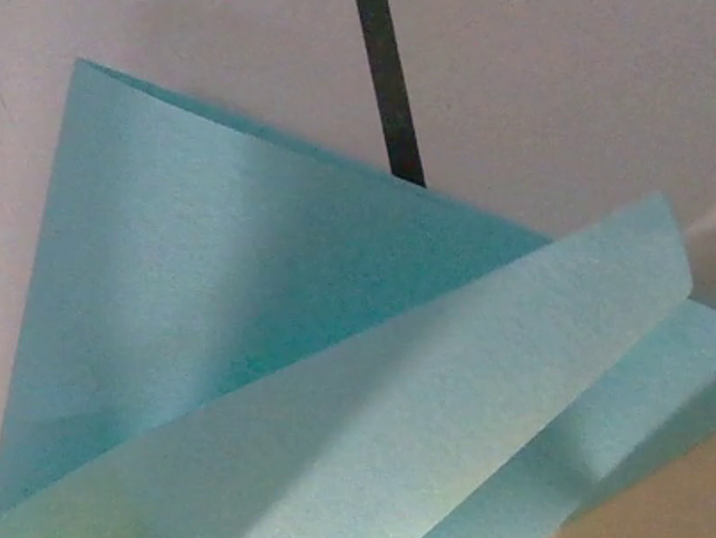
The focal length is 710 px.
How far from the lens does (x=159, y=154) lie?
0.099 m

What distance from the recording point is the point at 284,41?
0.304 feet

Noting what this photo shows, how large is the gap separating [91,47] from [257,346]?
5.0 centimetres

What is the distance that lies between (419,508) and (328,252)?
0.034 meters

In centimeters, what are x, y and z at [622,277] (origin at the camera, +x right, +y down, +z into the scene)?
(2.7, 0.1, 7.3)

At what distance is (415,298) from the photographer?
3.45 inches

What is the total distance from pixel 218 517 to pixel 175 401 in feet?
0.067

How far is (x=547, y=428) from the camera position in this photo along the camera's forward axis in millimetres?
83

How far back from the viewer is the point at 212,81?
9.7 centimetres

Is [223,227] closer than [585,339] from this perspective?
No

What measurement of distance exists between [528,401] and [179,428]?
0.045m

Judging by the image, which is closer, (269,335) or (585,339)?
(585,339)

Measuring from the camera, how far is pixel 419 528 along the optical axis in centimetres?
8.1

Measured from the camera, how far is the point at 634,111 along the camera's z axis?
0.080 metres

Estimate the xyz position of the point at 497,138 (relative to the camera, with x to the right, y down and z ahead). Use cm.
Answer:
(1.6, -1.5, 8.5)

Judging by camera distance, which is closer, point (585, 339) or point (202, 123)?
point (585, 339)

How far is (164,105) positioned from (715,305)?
74 mm

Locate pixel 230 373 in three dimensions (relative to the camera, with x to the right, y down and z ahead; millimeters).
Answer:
(-18, 15, 97)

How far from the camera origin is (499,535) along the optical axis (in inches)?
3.42

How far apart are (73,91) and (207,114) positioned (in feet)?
0.076

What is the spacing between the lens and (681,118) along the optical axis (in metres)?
0.078
